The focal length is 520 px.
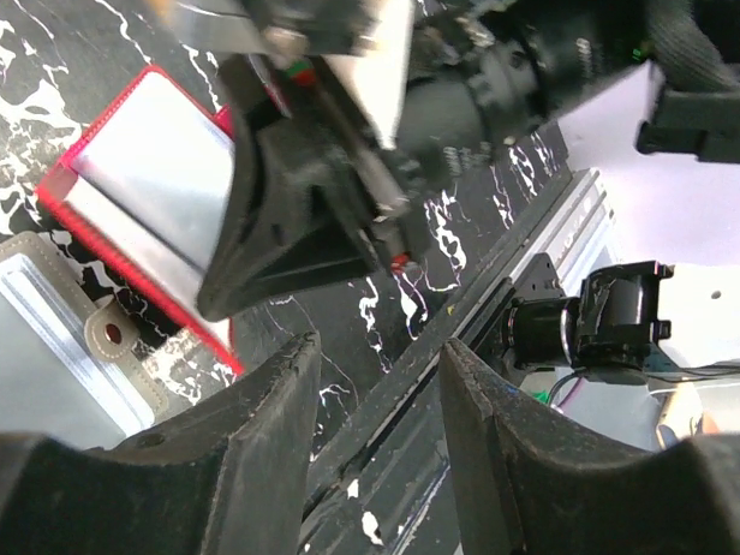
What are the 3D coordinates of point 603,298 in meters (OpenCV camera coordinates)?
(0.182, 0.016, 0.398)

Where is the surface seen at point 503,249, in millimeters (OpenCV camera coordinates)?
(130, -27, 499)

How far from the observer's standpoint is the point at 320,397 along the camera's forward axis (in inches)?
13.15

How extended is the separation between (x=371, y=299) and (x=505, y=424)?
0.292 metres

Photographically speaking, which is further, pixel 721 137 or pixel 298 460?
pixel 721 137

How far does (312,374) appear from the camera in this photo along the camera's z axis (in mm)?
136

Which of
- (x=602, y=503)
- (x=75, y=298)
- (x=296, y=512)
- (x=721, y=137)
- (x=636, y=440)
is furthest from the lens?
(x=636, y=440)

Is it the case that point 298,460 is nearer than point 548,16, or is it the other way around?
point 298,460

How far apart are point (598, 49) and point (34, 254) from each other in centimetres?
24.3

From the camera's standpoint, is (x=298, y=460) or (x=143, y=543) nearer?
(x=143, y=543)

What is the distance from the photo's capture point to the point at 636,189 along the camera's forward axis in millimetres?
640

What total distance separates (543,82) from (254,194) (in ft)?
0.349

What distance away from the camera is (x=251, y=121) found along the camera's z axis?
0.157 meters

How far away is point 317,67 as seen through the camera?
0.490ft

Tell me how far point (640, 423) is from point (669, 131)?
63.0 centimetres

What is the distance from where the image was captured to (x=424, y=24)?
0.173 metres

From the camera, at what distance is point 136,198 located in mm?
249

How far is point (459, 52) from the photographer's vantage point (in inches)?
6.60

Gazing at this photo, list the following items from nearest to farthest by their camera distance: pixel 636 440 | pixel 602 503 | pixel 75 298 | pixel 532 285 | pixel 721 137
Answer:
pixel 602 503, pixel 721 137, pixel 75 298, pixel 532 285, pixel 636 440

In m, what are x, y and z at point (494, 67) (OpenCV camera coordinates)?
(0.041, -0.068, 0.169)

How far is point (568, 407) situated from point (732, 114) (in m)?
0.449

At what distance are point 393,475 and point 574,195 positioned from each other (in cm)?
41.6

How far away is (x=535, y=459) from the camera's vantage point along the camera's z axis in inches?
2.39
